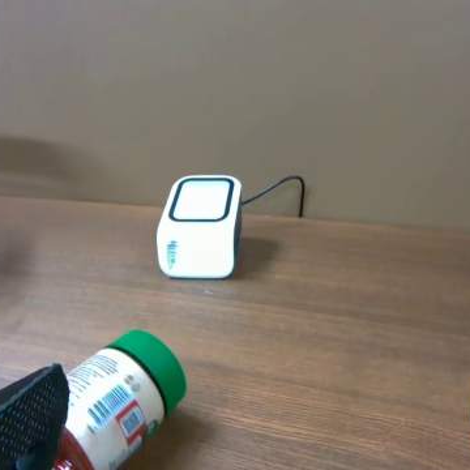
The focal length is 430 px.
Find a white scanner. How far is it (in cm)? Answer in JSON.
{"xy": [199, 233], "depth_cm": 47.6}
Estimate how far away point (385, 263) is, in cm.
51.9
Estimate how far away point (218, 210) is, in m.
0.50
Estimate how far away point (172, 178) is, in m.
0.68
